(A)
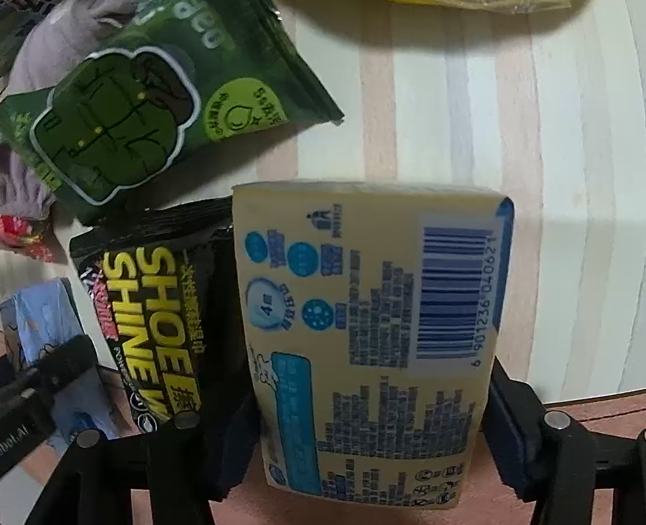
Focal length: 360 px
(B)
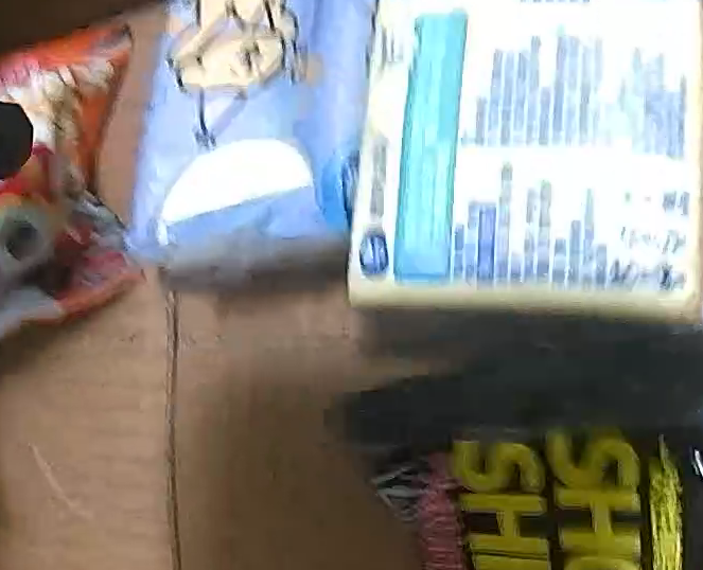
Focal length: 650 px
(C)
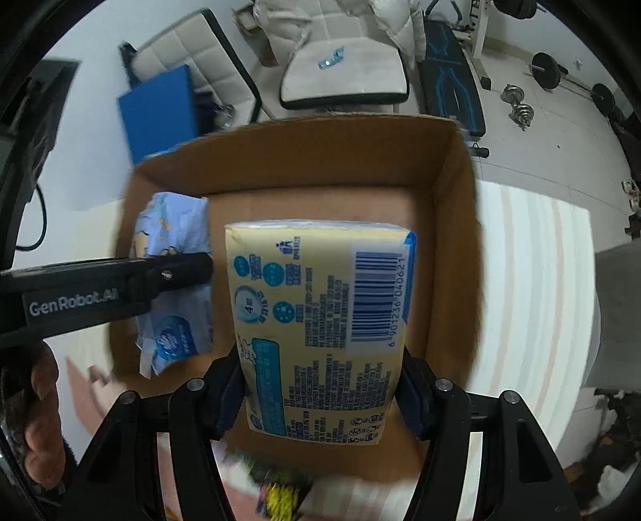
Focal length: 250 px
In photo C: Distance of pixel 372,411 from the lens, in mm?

91 millimetres.

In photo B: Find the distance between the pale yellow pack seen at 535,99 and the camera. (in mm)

108 millimetres.

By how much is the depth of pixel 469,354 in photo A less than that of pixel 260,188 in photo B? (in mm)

75 millimetres.

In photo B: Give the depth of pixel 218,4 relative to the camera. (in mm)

166 millimetres.

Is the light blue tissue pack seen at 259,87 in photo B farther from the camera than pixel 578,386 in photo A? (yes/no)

Yes.

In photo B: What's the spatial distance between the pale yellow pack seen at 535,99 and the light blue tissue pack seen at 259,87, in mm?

75 millimetres.

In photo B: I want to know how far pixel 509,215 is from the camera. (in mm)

109 millimetres.

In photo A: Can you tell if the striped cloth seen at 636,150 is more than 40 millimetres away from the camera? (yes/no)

Yes.

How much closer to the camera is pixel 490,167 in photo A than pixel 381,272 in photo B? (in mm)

21 millimetres.

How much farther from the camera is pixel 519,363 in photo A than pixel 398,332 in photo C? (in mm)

27 millimetres.

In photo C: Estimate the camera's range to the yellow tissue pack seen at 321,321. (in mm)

82 millimetres.

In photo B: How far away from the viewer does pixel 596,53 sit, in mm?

106 millimetres.

